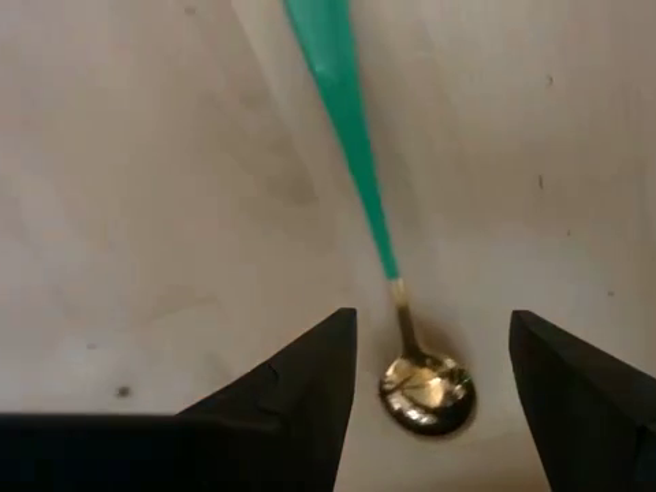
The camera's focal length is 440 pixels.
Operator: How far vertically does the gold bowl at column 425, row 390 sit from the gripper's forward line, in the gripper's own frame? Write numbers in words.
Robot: Five centimetres down
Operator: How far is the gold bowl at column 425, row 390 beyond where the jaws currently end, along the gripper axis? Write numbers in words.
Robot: Three centimetres
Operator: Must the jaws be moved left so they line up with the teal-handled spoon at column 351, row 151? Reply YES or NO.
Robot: YES
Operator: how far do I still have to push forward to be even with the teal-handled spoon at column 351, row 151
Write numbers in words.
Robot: Four centimetres
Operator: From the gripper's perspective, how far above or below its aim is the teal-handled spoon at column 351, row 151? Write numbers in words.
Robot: Four centimetres up
